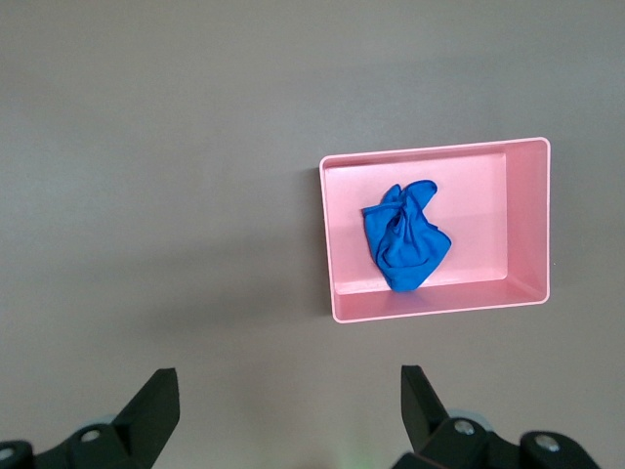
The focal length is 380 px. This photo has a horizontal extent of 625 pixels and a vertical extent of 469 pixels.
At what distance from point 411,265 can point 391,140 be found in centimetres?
20.3

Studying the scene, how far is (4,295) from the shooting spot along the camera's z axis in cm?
63.5

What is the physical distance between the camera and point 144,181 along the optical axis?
60.9 cm

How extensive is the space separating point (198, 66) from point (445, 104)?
392 millimetres

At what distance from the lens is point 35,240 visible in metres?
0.62

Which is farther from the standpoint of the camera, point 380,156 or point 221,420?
point 221,420

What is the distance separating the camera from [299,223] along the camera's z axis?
0.62 metres

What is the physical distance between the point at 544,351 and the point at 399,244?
0.34 meters

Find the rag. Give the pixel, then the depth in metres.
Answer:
(406, 234), 0.602 metres

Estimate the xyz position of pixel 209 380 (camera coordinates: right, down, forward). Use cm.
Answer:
(-18.6, 25.6, 66.6)

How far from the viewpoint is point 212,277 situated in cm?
63.6

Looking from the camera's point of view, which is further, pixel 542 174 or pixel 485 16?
pixel 485 16

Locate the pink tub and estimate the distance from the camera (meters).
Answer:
(527, 224), 0.579 meters

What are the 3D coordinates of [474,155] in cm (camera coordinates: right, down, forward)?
(25.9, -13.0, 61.2)

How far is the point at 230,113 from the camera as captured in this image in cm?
59.5

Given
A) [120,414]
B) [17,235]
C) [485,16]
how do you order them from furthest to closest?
1. [17,235]
2. [485,16]
3. [120,414]

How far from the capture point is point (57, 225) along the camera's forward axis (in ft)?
2.03

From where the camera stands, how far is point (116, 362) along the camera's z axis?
657 mm

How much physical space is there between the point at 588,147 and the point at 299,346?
0.58 meters
